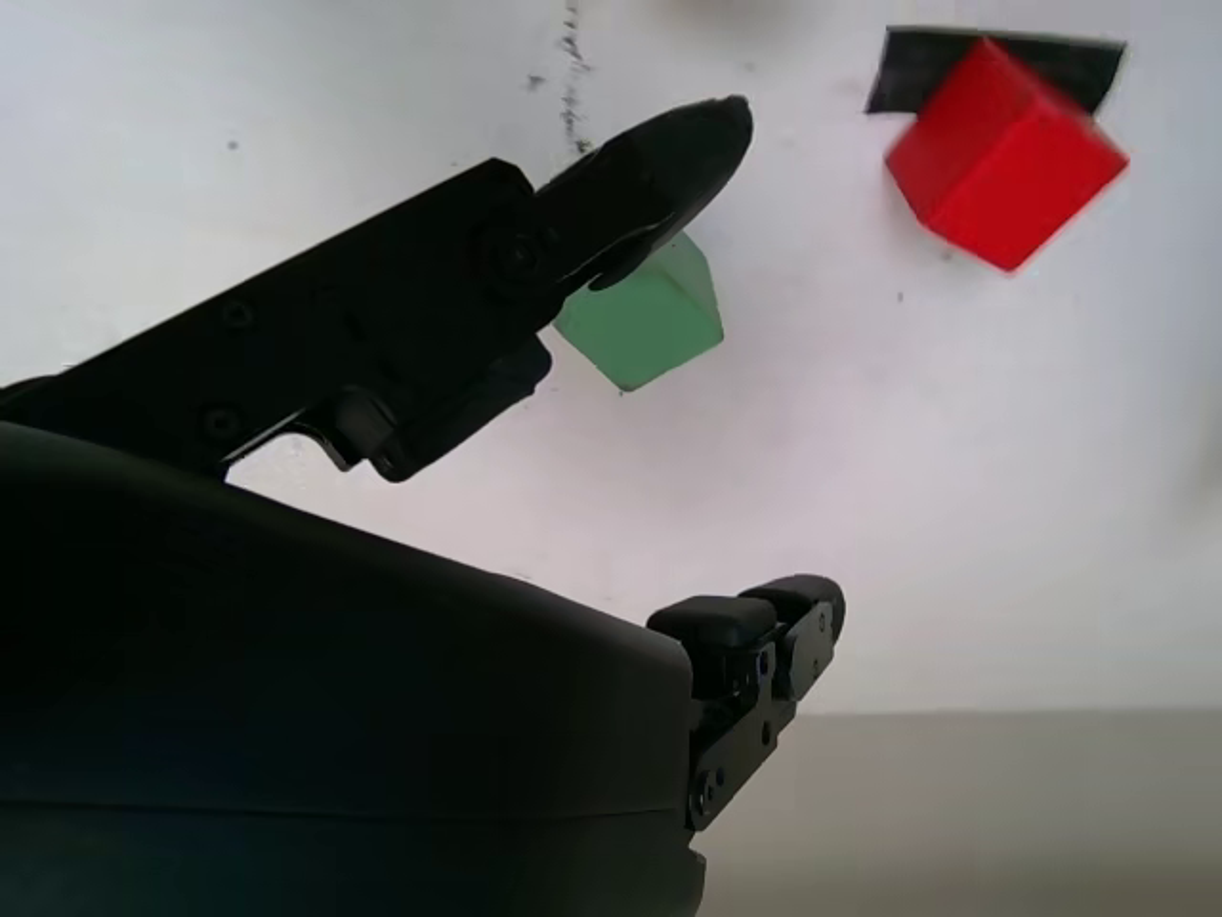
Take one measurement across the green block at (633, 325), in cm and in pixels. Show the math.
True size ≈ 5.8 cm
Opposite edges: (584, 355), (713, 280)
Apparent size = √((713 - 584)² + (355 - 280)²) = 149 px
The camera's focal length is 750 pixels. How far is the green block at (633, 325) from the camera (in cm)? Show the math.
Depth = focal length × true size / apparent size = 750 × 5.8 / 149 = 29.2 cm
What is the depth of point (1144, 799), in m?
0.740
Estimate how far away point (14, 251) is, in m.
0.298
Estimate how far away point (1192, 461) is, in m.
0.441
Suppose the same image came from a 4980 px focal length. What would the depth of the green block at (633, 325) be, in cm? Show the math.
Depth = focal length × true size / apparent size = 4980 × 5.8 / 149 = 193.9 cm
